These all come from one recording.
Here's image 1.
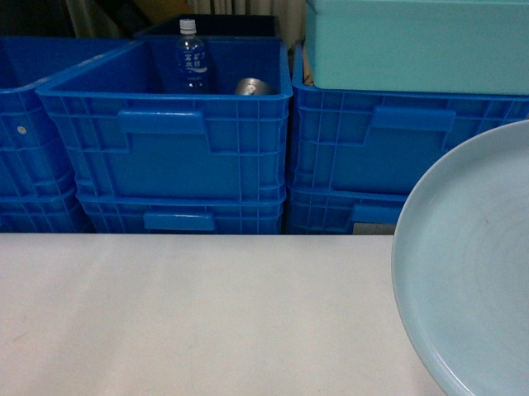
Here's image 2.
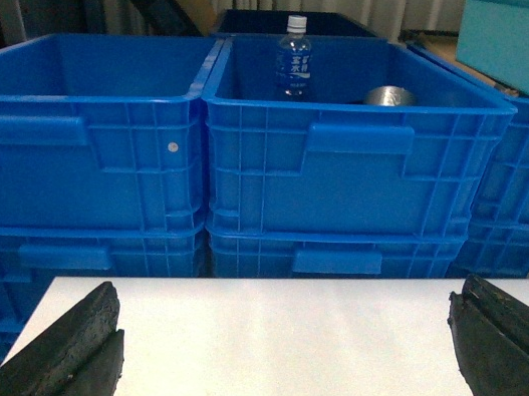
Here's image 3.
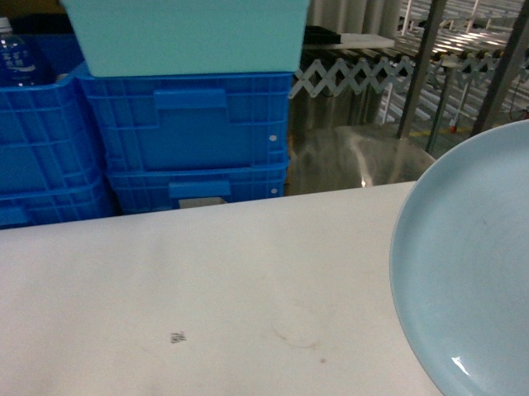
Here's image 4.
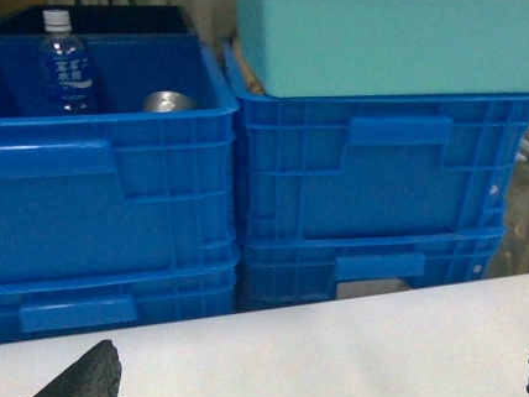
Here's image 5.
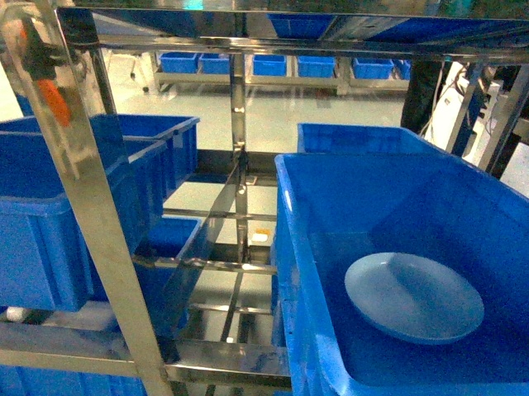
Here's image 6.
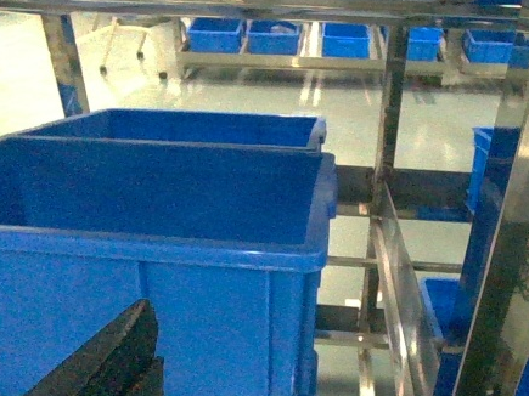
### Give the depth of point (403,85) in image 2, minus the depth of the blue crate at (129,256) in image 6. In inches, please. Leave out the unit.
12.8

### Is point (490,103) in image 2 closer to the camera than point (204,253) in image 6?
No.

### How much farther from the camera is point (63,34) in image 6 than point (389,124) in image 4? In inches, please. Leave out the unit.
19.7

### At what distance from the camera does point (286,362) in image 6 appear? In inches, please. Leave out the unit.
15.7

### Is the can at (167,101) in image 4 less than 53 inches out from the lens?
Yes.

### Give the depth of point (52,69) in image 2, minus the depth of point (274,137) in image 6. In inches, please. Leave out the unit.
-12.7

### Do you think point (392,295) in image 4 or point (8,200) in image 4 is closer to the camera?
point (8,200) in image 4

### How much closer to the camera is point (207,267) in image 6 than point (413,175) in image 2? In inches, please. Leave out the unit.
2.7

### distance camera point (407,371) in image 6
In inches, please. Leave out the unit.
21.2

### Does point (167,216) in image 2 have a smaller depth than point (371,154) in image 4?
Yes.

